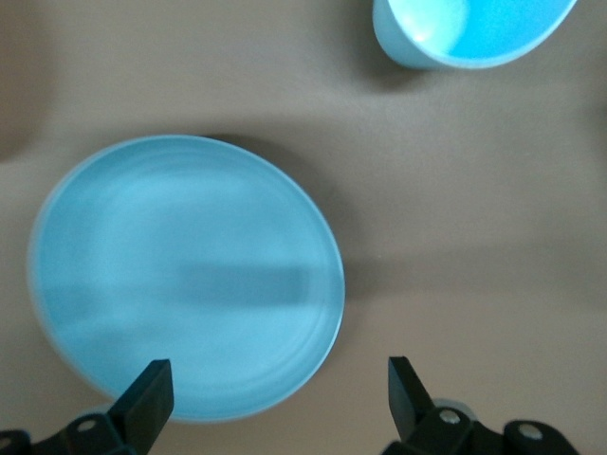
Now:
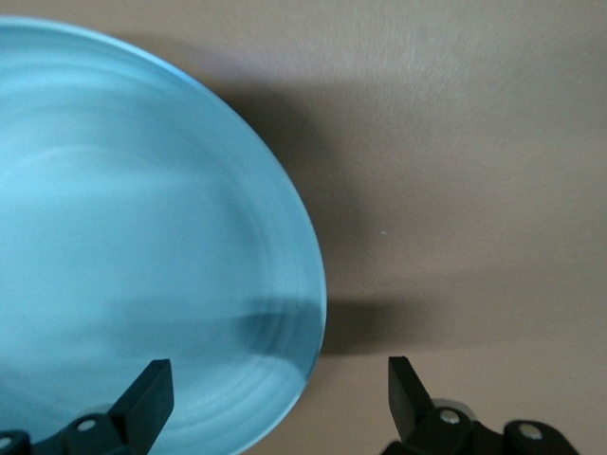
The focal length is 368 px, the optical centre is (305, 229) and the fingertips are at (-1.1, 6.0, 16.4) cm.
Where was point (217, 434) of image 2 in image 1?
[263, 390]
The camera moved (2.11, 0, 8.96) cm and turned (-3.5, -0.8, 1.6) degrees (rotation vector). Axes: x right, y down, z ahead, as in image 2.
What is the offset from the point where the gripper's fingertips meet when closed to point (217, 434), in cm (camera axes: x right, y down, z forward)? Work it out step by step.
Match in image 1: (263, 390)
Lens distortion: small
Corrected for the turn = (263, 390) rotated by (3.5, 0.8, -1.6) degrees = (273, 365)
Shift in y = 365 - 434 = -69 px
Pixels from centre = 365 - 229 = 136 px
Depth = (focal length * move down - pixels from centre * move ahead) / shift = (368 * 0 - 136 * 8.96) / (-69) = (0 - 1218.56) / (-69) = -1218.56 / (-69) = 17.7 cm
Right of the camera ~ -4.3 cm
Down from the camera ~ 10.0 cm
From the fingertips = (right, down, depth) - fingertips = (-4.3, 10.0, 17.7) - (-1.1, 6.0, 16.4) = (-3.2, 4.0, 1.3) cm
Between the fingers? no
